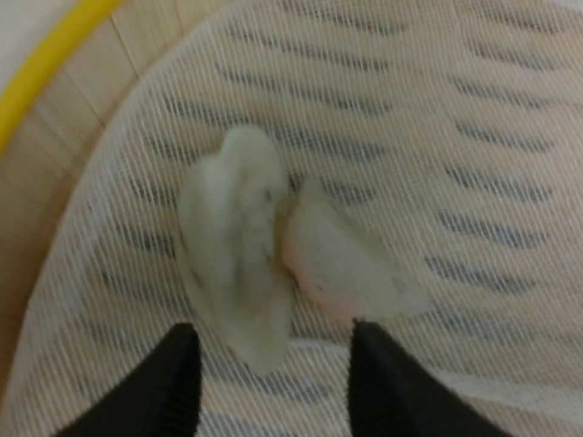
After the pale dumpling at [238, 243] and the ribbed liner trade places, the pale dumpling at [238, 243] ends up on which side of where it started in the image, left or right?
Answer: Right.
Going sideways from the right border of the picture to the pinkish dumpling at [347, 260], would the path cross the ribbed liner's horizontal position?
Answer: Yes.
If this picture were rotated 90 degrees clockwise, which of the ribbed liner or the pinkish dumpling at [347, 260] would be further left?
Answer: The pinkish dumpling.
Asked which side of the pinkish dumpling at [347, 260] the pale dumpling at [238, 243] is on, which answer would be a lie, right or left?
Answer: Right.
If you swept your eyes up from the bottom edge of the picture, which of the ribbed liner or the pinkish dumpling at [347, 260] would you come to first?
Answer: The pinkish dumpling.
